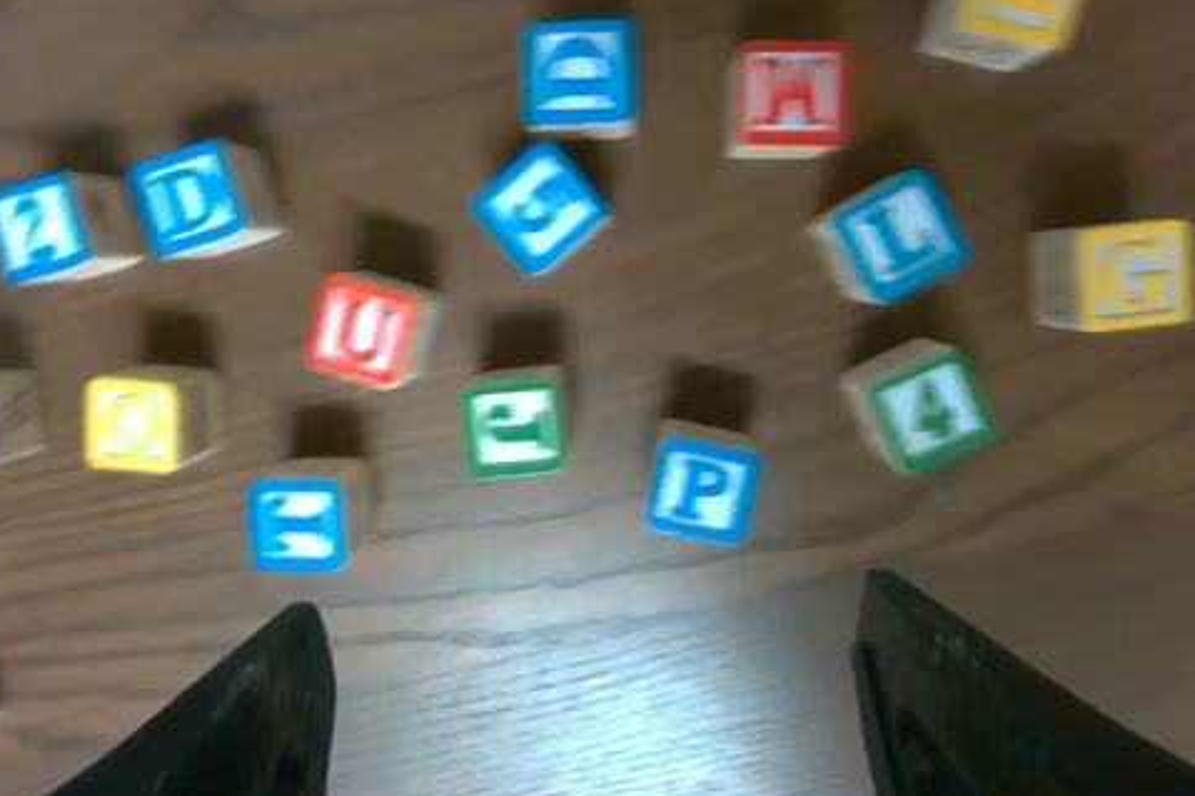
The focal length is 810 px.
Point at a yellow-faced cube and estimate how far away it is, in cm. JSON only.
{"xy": [153, 407], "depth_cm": 26.2}
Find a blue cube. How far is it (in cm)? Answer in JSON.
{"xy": [580, 53], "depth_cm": 23.8}
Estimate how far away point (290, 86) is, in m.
0.28
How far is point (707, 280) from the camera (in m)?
0.27
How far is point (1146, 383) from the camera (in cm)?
26.5
